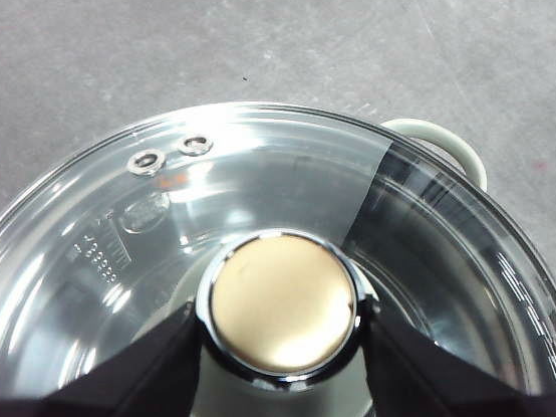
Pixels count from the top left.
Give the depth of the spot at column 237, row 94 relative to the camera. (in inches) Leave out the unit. 16.9
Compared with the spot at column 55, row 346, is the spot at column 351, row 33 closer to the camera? no
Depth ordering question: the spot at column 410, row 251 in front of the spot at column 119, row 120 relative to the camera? yes
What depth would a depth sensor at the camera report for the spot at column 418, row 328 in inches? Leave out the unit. 8.9
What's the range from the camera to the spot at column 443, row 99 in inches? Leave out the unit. 17.5
